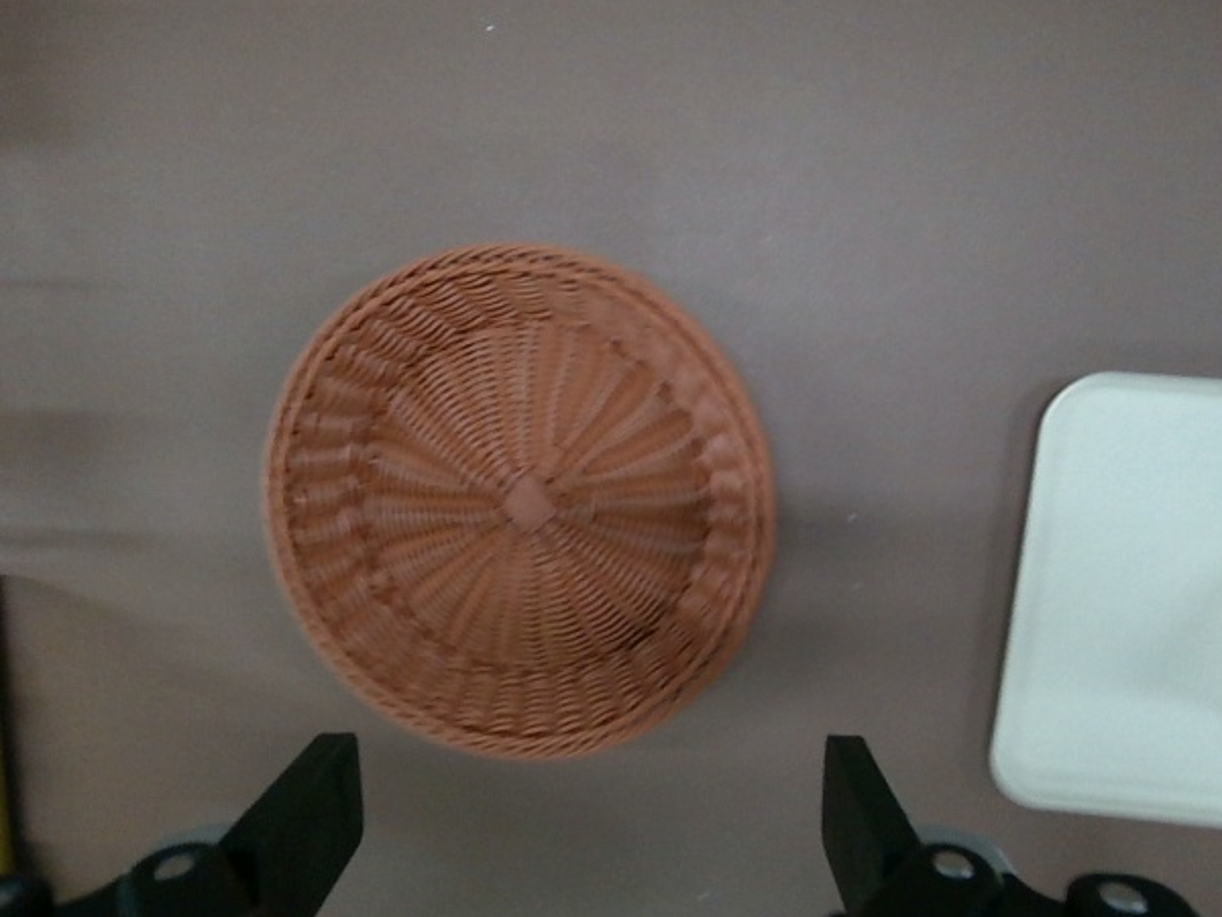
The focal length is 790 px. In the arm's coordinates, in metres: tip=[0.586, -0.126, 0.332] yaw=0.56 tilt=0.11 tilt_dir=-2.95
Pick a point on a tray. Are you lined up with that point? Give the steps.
Tray: at (1161, 608)
Spot straight below the gripper: (688, 514)
Error right in the picture ≈ 0.282 m
Error up in the picture ≈ -0.059 m
Picture right, in the arm's axes = (cos(yaw), sin(yaw)) = (cos(0.56), sin(0.56)) = (0.847, 0.531)
Picture up, in the arm's axes = (-sin(yaw), cos(yaw)) = (-0.531, 0.847)
Move = error right · picture right + error up · picture up = 0.282 · (0.847, 0.531) + (-0.059) · (-0.531, 0.847) = (0.270, 0.100) m
Target = tip + move = (0.586, -0.126) + (0.270, 0.100) = (0.856, -0.026) m
Distance to move = √(0.270² + 0.100²) = 0.288 m
Lined up (within 0.02 m)? 0.288 ≥ 0.02, so no
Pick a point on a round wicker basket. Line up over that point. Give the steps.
Round wicker basket: at (520, 498)
Spot straight below the gripper: (688, 514)
Error right in the picture ≈ -0.102 m
Error up in the picture ≈ 0.010 m
Picture right, in the arm's axes = (cos(yaw), sin(yaw)) = (cos(0.56), sin(0.56)) = (0.847, 0.531)
Picture up, in the arm's axes = (-sin(yaw), cos(yaw)) = (-0.531, 0.847)
Move = error right · picture right + error up · picture up = -0.102 · (0.847, 0.531) + 0.010 · (-0.531, 0.847) = (-0.092, -0.046) m
Target = tip + move = (0.586, -0.126) + (-0.092, -0.046) = (0.494, -0.172) m
Distance to move = √((-0.092)² + (-0.046)²) = 0.103 m
Lined up to begin with (within 0.02 m)? 0.103 ≥ 0.02, so no
